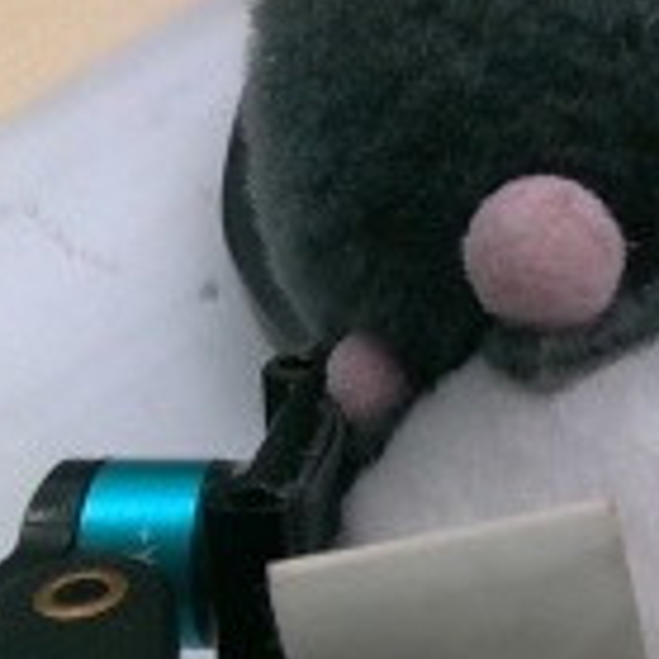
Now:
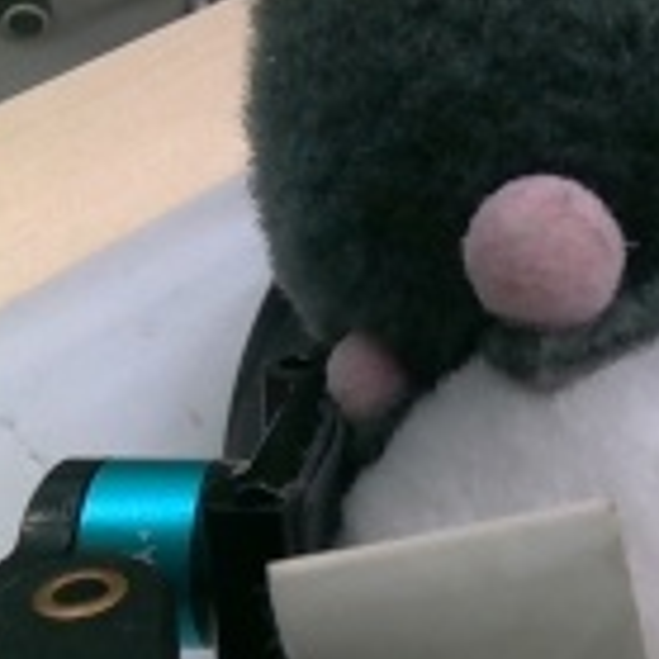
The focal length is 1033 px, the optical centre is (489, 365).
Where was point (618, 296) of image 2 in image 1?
moved
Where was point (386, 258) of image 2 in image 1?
on the gripper
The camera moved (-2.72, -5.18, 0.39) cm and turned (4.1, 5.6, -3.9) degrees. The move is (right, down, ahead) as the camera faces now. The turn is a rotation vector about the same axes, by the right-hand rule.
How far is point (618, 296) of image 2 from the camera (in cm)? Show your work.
Same point in image 1: it moved, so can't triangulate
Depth by eye ~ 7.4 cm
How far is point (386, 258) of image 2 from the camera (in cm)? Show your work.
Same point in image 1: it moves with the camera, so can't triangulate
Depth by eye ~ 8.1 cm
